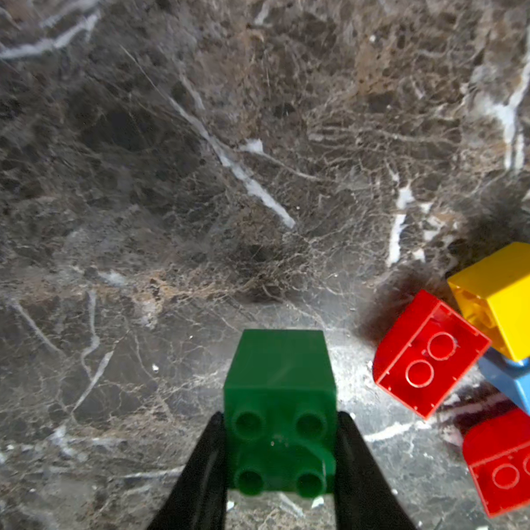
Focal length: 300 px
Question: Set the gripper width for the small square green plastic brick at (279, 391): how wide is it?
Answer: 3.0 centimetres

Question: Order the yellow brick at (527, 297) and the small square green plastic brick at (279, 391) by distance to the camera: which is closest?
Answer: the small square green plastic brick

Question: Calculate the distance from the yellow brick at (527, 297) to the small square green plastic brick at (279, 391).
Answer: 11.5 centimetres

